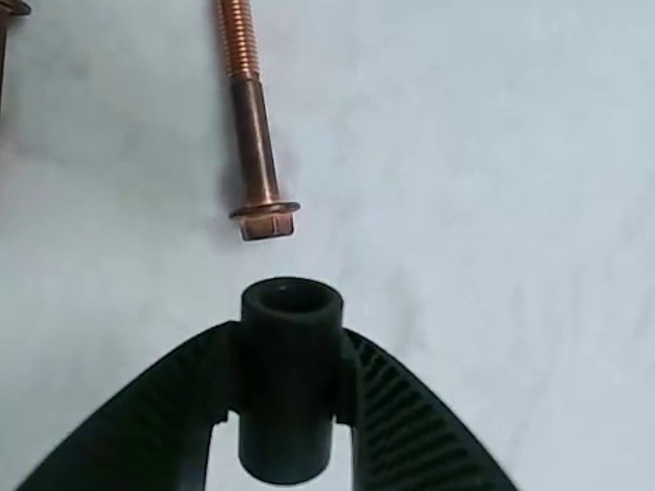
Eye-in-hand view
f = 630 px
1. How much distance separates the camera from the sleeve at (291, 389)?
12.6 centimetres.
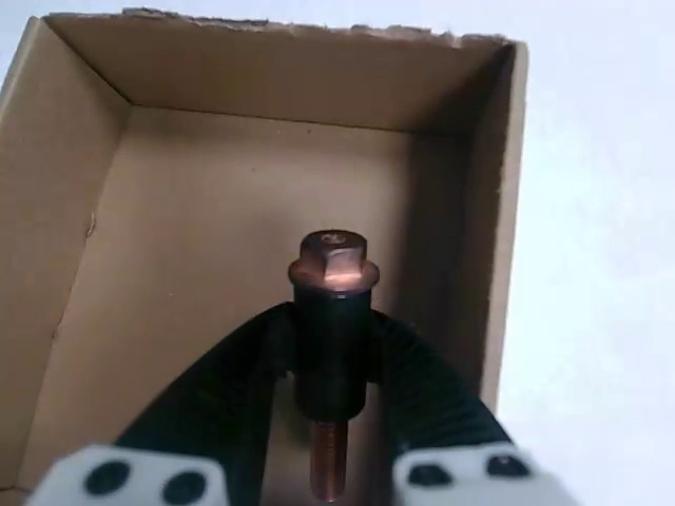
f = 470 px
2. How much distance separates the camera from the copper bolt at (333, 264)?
11.9 centimetres.
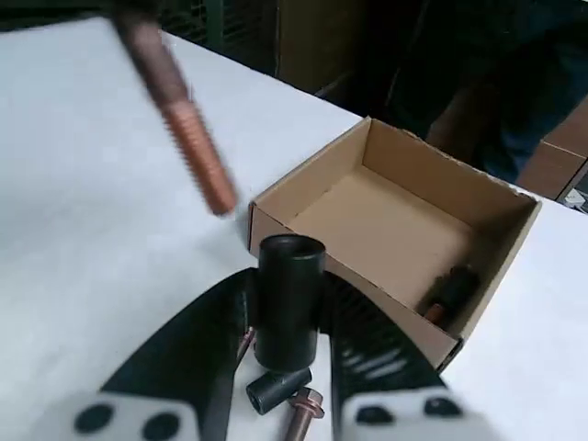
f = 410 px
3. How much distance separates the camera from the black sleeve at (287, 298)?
12.8 centimetres.
